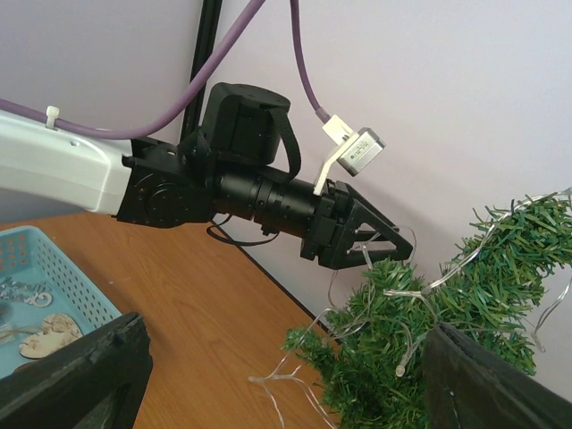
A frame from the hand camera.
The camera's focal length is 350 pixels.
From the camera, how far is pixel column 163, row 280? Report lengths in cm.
65.8 cm.

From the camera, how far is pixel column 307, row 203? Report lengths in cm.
32.4 cm.

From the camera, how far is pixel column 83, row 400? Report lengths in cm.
6.5 cm.

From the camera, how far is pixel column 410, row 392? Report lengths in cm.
26.0 cm.

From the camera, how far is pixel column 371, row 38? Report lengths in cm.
54.1 cm.

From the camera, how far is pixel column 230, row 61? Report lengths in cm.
76.7 cm.

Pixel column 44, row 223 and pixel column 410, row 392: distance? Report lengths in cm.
71.9 cm.

